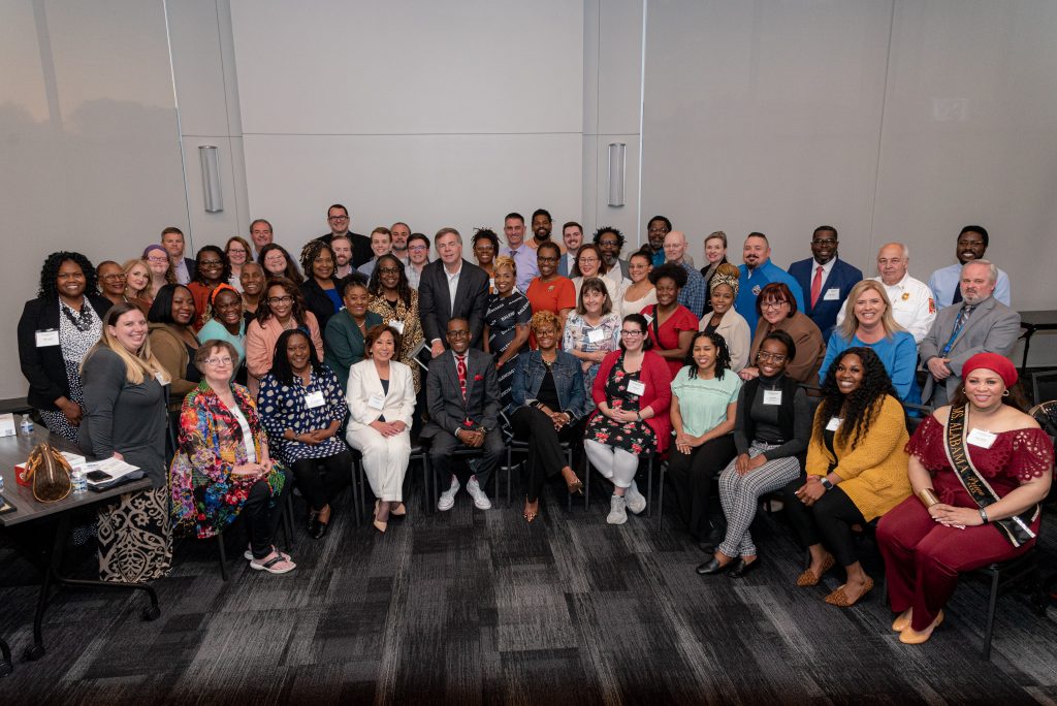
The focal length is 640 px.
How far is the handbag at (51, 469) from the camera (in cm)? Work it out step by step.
Edges: (47, 442), (47, 503)
Real span ≈ 25.3 cm
Apparent span = 503 − 442 = 61 px
Distance from the camera = focal length × real span ÷ apparent span = 640 × 25.3 ÷ 61 = 265.4 cm
